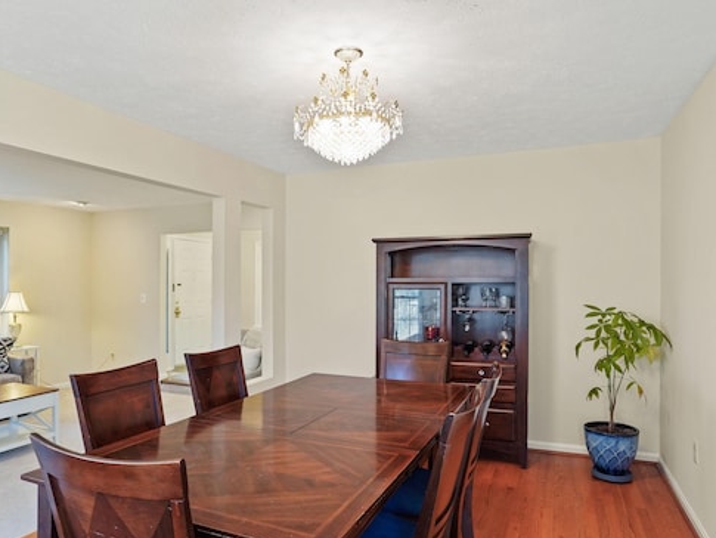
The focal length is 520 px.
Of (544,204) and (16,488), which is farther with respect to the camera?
(544,204)

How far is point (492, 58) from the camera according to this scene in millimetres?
2488

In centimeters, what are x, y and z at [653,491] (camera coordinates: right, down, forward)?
(188, 142, 341)

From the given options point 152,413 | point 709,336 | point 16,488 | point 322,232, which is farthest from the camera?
point 322,232

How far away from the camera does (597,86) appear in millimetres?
2880

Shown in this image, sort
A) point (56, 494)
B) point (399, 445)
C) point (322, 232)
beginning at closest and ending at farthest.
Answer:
point (56, 494) → point (399, 445) → point (322, 232)

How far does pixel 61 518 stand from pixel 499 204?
381cm

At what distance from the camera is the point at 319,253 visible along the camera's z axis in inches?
197

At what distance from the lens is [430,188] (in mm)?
4568

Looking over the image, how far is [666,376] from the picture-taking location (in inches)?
146

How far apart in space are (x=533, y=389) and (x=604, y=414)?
53 cm

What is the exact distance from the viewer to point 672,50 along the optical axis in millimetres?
2447

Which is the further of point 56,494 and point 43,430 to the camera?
point 43,430

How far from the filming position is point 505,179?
4.34 metres

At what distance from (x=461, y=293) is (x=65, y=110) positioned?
3.10 meters

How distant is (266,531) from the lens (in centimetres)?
124

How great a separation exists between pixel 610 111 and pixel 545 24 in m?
1.40

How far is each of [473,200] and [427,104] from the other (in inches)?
58.4

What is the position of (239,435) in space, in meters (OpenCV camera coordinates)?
(-0.46, 0.64, 2.00)

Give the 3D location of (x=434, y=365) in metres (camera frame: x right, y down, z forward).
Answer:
(0.46, 0.59, 3.20)

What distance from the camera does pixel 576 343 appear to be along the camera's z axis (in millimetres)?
4120

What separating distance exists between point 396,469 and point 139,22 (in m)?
1.96

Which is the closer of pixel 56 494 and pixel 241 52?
pixel 56 494
